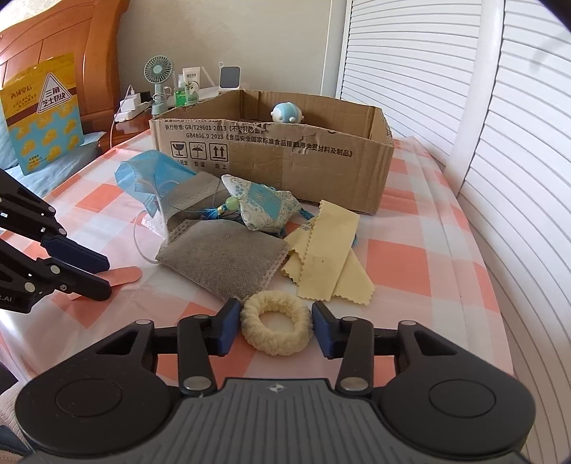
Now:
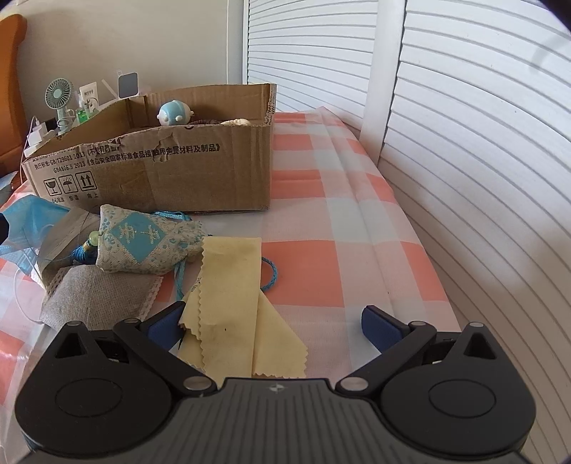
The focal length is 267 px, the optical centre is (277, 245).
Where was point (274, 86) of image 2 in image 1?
[379, 110]
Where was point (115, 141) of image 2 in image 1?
[260, 125]
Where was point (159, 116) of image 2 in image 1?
[273, 113]
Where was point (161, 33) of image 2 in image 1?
[263, 34]
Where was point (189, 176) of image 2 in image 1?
[319, 171]
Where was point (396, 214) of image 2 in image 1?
[470, 241]
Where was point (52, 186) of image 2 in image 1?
[179, 149]
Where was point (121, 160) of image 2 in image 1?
[262, 143]
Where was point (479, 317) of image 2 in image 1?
[516, 350]
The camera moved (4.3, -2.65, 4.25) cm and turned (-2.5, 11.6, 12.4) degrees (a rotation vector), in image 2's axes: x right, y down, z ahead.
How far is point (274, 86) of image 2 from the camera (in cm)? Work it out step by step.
Match in image 1: (379, 110)
Lens distortion: too large to triangulate
Depth: about 33.2 cm
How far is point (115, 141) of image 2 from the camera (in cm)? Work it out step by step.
Match in image 1: (260, 125)
Lens distortion: too large to triangulate
Depth: about 16.7 cm
